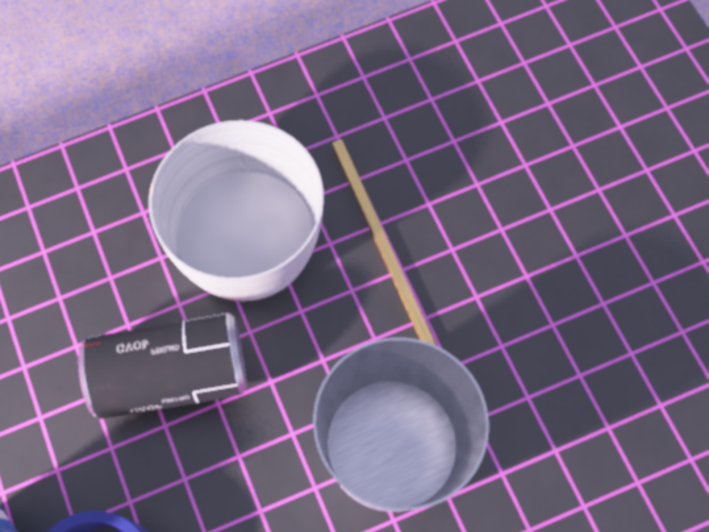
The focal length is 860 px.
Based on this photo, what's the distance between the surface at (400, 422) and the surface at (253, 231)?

~21 cm

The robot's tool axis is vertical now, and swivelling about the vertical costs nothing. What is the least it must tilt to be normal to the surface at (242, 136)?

~86°

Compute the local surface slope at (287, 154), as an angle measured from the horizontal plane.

~85°

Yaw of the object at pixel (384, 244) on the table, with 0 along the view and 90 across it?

~26°

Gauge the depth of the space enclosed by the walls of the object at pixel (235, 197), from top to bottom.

~7 cm

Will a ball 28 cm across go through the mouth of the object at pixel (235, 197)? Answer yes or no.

no

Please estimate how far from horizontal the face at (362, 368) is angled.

~85°

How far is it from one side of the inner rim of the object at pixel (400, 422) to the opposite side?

~12 cm

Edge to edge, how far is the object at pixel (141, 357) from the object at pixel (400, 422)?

~7 cm

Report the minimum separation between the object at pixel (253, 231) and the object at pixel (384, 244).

~4 cm

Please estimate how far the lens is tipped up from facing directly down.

~21°

